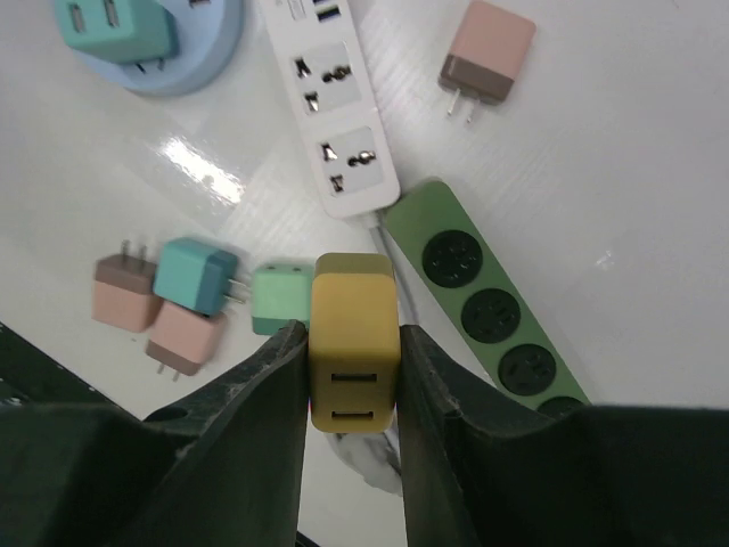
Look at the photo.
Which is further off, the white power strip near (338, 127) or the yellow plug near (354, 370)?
the white power strip
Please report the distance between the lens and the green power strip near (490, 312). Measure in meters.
0.280 m
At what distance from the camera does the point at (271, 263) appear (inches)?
12.3 in
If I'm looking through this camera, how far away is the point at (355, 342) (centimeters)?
12.1 cm
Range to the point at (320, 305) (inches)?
5.1 in
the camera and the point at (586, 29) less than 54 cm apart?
yes
